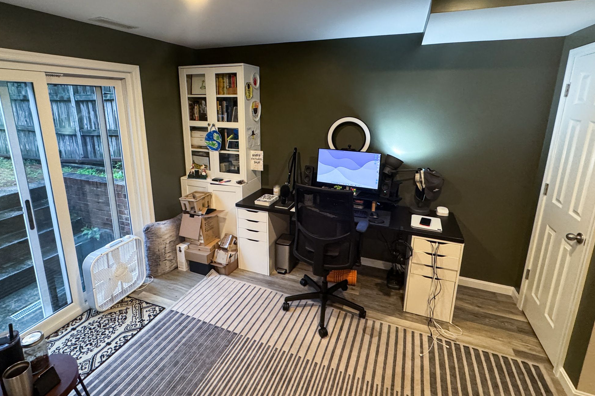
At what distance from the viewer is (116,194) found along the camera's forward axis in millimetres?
2942

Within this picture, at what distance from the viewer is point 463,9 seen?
173 cm

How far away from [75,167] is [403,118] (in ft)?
9.28

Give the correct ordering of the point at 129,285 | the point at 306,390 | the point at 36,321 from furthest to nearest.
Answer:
the point at 129,285 > the point at 36,321 > the point at 306,390

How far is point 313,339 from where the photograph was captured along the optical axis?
7.87 feet

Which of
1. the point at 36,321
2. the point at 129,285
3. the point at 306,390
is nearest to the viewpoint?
the point at 306,390

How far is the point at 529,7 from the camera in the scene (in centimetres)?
171

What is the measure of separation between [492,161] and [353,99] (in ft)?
4.31

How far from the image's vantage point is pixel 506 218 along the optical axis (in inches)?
113

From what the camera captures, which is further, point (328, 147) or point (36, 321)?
point (328, 147)

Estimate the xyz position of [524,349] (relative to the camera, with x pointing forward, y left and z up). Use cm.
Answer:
(237, -161, -108)

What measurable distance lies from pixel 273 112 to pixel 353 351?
238 centimetres

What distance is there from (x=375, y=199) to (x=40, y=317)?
2.90m

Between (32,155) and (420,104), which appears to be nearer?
(32,155)

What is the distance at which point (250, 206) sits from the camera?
9.96 feet

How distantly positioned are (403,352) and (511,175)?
5.67 feet

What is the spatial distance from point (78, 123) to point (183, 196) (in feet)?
4.08

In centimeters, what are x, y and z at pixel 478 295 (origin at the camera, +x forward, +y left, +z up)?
(299, -163, -89)

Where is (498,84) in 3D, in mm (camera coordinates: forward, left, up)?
(2651, -1605, 907)

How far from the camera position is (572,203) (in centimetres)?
217

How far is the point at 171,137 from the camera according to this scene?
330 centimetres

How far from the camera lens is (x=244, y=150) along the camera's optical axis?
3269mm

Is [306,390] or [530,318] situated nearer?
[306,390]
